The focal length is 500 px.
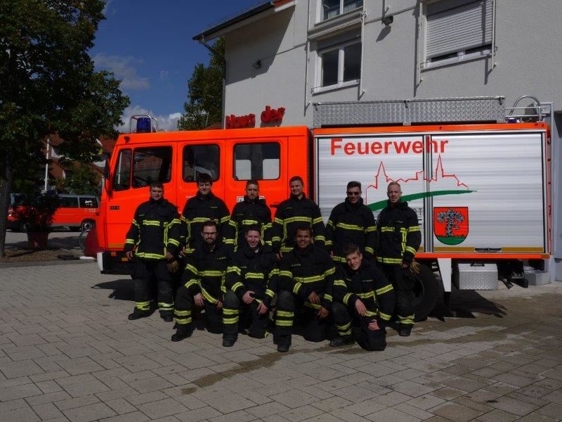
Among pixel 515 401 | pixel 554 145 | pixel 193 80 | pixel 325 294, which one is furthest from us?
pixel 193 80

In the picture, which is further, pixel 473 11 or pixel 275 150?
pixel 473 11

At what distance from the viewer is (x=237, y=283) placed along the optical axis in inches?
224

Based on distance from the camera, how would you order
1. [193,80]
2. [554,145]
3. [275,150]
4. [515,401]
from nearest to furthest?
[515,401], [275,150], [554,145], [193,80]

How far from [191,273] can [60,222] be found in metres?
22.1

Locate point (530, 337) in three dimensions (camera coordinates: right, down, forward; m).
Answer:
(3.04, 1.54, 6.09)

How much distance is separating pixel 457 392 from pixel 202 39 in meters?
16.5

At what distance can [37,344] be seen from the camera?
5.46m

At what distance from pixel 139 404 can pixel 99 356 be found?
145 cm

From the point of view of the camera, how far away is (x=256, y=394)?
4.08 meters

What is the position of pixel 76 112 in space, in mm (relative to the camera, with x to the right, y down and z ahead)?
(-5086, -2451, 12398)

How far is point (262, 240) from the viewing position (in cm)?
629

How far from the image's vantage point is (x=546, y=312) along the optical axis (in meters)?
7.60

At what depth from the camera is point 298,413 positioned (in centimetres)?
372

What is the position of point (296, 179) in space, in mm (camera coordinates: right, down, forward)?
(186, -385, 6141)

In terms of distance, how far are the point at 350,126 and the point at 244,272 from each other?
8.48 feet

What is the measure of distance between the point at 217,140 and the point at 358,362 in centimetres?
366

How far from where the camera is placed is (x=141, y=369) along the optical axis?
470cm

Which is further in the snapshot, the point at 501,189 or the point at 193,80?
the point at 193,80

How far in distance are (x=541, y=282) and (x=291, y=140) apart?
6.28m

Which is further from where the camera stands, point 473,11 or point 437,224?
point 473,11

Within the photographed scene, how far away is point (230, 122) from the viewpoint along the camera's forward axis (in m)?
17.2

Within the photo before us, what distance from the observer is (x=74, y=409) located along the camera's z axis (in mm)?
3730
